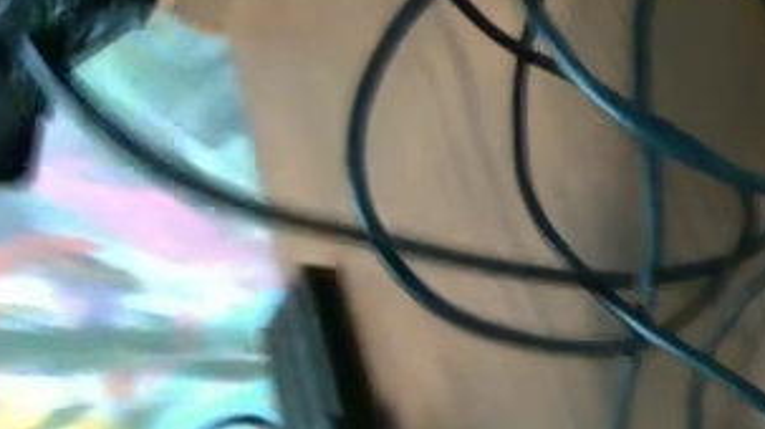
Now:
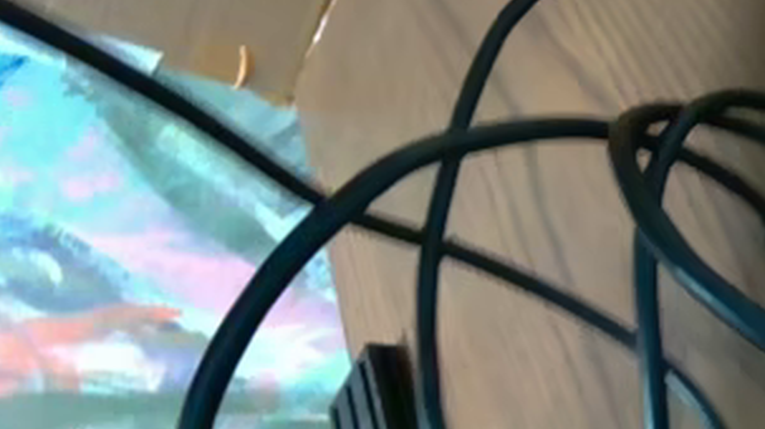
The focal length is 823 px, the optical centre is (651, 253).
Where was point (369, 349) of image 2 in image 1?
[303, 270]
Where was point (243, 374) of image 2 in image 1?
[165, 313]
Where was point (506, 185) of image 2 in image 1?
[442, 110]
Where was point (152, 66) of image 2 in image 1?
out of view
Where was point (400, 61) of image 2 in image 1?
out of view
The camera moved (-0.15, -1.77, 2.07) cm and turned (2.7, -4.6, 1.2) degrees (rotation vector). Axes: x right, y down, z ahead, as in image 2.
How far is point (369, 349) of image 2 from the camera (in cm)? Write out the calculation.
In image 1: (303, 270)
Lens distortion: small
Without the rotation = (303, 270) rotated by (-2.7, 4.6, -1.2) degrees = (379, 314)
Disparity in y = 314 - 349 = -35 px
Pixels from centre = 314 - 253 = 61 px
Depth = (focal length * move down - pixels from centre * move ahead) / disparity = (823 * (-1.77) - 61 * 2.07) / (-35) = (-1456.71 - 126.27) / (-35) = -1582.98 / (-35) = 45.2 cm
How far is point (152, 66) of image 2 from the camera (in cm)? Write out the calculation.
In image 1: out of view, so can't triangulate
Estimated depth ~ 66.7 cm
